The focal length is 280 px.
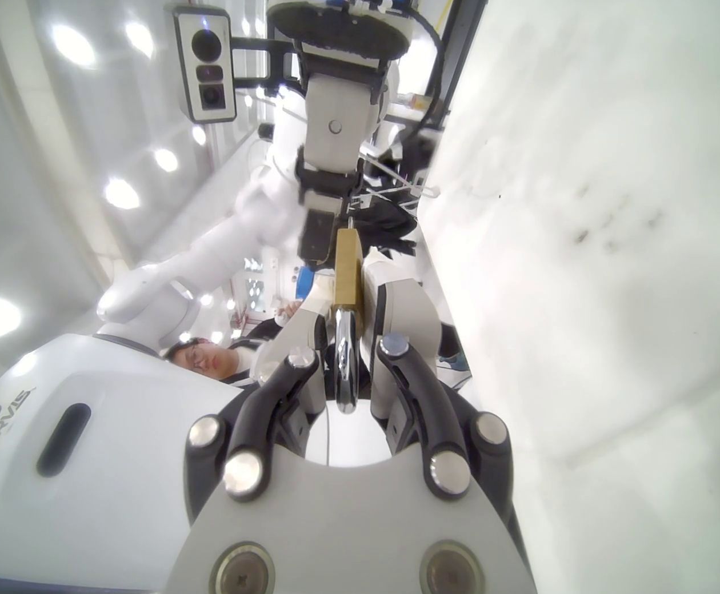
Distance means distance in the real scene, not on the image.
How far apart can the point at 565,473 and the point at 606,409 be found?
0.180 ft

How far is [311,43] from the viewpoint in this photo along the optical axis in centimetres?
11.7

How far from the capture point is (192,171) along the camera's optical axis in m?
4.279

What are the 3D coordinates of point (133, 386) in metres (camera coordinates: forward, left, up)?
(0.296, 0.253, -0.100)

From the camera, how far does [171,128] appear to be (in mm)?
3694

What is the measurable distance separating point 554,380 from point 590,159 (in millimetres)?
158

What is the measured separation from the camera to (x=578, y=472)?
0.166m

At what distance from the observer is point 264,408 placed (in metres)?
0.072

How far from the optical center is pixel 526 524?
19.9cm

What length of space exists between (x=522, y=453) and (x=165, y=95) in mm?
5172

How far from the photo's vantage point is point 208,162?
4.578 m

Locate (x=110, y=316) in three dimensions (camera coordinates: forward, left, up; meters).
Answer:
(0.370, 0.352, -0.028)

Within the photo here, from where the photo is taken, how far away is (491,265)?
28.6 centimetres

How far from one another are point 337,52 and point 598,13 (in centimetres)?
21.0

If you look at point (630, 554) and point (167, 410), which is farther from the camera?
point (167, 410)

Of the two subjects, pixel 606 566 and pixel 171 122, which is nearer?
pixel 606 566

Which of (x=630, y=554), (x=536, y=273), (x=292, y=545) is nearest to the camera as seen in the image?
(x=292, y=545)

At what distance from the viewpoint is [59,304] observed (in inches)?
105.28

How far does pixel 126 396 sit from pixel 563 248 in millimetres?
438

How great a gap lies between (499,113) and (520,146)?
76 mm

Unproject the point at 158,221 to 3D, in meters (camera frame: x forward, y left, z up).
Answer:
(3.796, 2.895, 1.082)

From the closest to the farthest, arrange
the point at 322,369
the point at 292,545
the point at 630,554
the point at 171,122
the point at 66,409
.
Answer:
the point at 292,545 → the point at 322,369 → the point at 630,554 → the point at 66,409 → the point at 171,122

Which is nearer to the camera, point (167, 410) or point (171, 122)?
point (167, 410)
